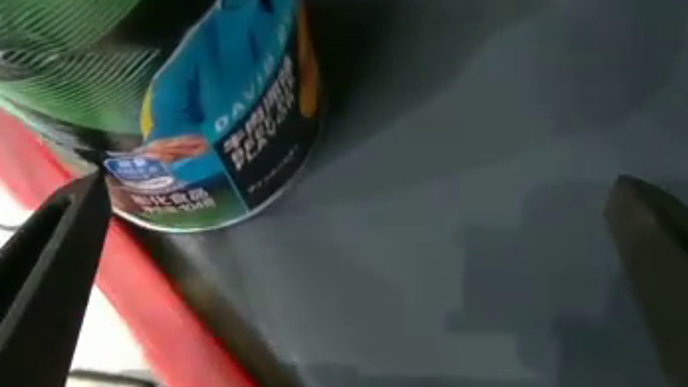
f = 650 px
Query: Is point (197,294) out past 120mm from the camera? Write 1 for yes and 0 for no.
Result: 1
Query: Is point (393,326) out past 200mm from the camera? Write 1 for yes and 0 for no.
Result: 0
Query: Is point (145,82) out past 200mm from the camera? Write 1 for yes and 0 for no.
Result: 0
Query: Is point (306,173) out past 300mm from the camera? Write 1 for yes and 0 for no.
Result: 0
